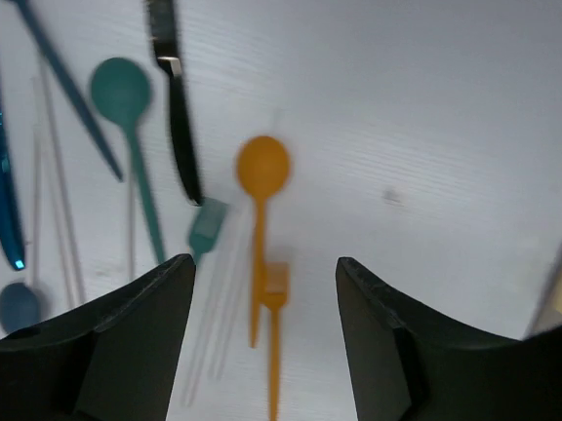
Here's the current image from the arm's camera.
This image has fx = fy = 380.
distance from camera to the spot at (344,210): 12 inches
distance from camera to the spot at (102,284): 12 inches
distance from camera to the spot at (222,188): 12 inches
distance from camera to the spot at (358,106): 12 inches
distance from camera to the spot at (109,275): 12 inches
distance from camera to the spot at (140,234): 12 inches
